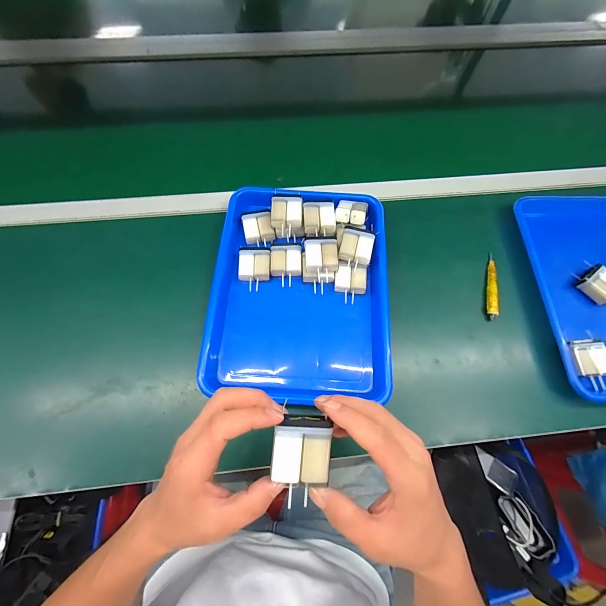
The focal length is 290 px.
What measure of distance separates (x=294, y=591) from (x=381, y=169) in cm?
98.9

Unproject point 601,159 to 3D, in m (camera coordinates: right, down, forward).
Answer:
(0.854, -0.410, 0.842)

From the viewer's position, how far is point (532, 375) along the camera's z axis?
0.416 meters

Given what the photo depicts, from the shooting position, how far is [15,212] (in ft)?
1.664

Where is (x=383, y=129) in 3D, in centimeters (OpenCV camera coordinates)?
(23.3, -50.2, 85.1)

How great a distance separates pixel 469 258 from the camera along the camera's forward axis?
486 millimetres

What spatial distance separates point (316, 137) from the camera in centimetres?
84.9

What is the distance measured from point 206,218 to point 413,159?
0.713 meters

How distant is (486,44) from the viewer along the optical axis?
2.397 ft

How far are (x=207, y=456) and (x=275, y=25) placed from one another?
1645 mm

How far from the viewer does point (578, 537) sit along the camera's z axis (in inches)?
34.39

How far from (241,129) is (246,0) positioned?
82.3 centimetres

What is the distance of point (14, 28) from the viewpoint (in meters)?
1.128

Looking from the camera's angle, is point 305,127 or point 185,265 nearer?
point 185,265

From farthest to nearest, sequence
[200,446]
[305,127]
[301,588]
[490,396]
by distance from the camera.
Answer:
1. [305,127]
2. [490,396]
3. [301,588]
4. [200,446]

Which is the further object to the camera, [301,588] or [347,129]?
[347,129]

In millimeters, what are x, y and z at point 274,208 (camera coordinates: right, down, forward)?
(-43, -142, 442)

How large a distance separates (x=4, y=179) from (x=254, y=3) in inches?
46.86

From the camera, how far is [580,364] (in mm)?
409

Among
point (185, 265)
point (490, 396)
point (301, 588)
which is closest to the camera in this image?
point (301, 588)

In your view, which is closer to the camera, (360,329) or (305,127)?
(360,329)

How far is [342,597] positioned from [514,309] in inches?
17.39

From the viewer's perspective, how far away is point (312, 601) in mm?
329
